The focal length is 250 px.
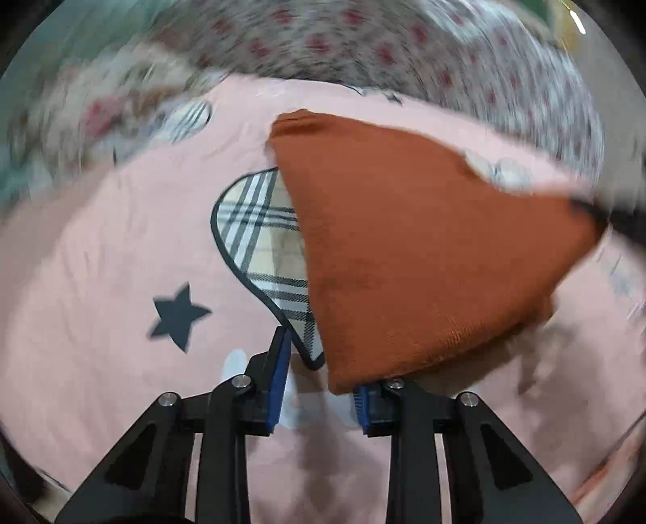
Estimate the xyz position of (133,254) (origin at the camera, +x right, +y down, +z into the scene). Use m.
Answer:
(-0.153, -0.014, 0.164)

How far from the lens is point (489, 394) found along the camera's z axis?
0.436 ft

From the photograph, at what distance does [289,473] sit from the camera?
0.099 meters

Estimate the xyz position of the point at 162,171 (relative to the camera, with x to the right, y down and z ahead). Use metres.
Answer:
(-0.182, -0.118, 0.234)

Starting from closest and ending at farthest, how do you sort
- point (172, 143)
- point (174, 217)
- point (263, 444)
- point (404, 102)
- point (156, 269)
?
point (263, 444) < point (156, 269) < point (174, 217) < point (172, 143) < point (404, 102)

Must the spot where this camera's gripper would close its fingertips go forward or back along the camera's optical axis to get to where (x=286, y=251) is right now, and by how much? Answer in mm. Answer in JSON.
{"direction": "forward", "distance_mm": 57}

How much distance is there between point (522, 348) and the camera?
0.515ft

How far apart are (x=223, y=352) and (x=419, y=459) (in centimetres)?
12.2

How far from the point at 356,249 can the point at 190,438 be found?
0.398 feet

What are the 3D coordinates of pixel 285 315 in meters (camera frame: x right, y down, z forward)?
(-0.020, 0.027, 0.154)

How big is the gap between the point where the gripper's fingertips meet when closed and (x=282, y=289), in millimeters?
48

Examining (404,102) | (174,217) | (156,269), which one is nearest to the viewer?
(156,269)

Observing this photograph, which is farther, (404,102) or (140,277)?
(404,102)

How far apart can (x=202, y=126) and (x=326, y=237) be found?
320mm

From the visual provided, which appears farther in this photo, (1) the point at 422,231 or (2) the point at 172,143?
(2) the point at 172,143

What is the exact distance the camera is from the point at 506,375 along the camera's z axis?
0.143 metres

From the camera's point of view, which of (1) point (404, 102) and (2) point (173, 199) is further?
(1) point (404, 102)

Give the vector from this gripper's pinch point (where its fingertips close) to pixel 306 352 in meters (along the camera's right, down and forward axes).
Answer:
(-0.007, 0.012, 0.010)

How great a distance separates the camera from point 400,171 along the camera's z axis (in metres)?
0.202

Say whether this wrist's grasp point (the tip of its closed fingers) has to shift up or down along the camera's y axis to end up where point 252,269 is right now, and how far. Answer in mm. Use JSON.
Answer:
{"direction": "up", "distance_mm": 37}

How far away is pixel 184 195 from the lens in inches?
8.39

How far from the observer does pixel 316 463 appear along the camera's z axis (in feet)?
0.340

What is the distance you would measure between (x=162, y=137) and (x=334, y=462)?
44.0 cm

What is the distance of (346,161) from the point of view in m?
0.203

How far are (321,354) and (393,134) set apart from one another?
26.6 centimetres

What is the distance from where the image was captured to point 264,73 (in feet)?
1.380

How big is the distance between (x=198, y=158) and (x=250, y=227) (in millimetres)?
144
